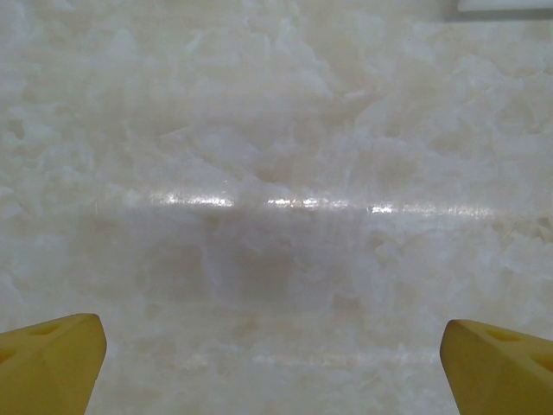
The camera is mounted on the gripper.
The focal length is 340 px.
1. how far away is point [143, 178] from the camera in this shot
Give it in cm. Number only.
23.9
2. What's the spatial distance between point [123, 259] and point [543, 156] (cm)? Number only.
32.1
3. i need the depth for point [543, 156]
Give it in cm. Number only.
25.4
4. What's the camera depth reading for point [123, 259] (cm)? Number only.
24.3
5. what depth is point [282, 402] at
Give it in cm. Number only.
25.9
6. Give the depth of point [65, 323] relative to the camera. Give it in cm. Number only.
8.4
7. Give the depth of point [485, 220] relative to the camera. Give it in cm. Number only.
25.6
8. How far away does point [459, 105] sit from the point where this was shot (cm)? Number only.
24.7
